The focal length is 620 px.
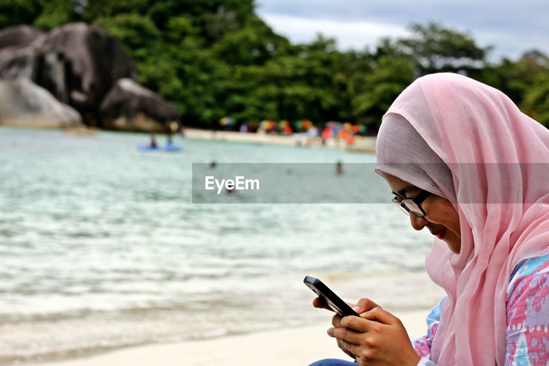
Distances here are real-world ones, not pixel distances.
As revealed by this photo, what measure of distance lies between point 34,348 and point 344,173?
16899 mm

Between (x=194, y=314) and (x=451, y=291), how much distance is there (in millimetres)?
2647

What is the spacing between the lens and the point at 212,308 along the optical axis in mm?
3883

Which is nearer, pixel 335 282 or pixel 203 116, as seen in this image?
pixel 335 282

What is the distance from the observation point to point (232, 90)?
3694cm

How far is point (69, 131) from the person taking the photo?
26922mm

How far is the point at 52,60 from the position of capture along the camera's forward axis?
27.8 m

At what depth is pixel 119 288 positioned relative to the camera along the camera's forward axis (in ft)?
14.4

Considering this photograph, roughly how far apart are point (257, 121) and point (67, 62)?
12324 mm

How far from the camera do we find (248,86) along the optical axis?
122 ft

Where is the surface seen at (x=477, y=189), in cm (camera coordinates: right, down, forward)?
(36, 1, 110)

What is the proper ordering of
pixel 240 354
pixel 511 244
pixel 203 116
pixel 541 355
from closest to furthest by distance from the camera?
pixel 541 355
pixel 511 244
pixel 240 354
pixel 203 116

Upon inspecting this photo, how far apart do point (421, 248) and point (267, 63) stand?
1314 inches

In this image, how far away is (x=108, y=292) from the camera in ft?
13.8

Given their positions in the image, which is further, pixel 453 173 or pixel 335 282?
pixel 335 282

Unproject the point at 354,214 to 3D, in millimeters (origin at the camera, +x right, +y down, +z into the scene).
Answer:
(1249, 491, 9742)

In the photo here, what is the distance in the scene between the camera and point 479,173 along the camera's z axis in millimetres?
1111

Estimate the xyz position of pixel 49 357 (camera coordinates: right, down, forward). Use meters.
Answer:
(-1.02, 0.79, 2.81)

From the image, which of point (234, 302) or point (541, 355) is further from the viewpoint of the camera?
point (234, 302)

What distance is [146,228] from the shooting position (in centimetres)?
731

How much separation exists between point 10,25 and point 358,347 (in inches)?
1662

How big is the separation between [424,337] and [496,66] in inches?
1561

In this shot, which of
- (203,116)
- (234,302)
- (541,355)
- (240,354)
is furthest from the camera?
(203,116)
